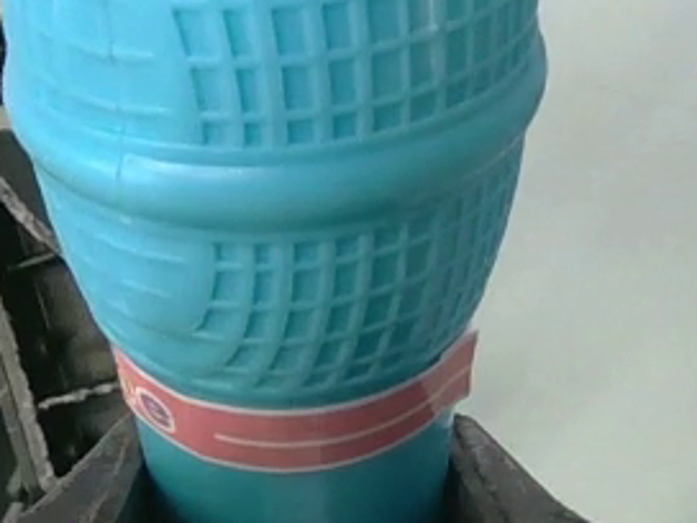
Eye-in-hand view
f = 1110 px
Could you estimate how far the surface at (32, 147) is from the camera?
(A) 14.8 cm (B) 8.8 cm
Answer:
B
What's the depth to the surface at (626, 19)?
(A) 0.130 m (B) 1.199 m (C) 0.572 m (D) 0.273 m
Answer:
C
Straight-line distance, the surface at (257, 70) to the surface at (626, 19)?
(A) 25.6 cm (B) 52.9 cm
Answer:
B
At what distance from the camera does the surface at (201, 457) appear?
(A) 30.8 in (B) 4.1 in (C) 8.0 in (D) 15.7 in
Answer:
B
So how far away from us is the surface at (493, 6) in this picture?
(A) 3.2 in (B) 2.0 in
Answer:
A
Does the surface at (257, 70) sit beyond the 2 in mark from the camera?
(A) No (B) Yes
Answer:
B
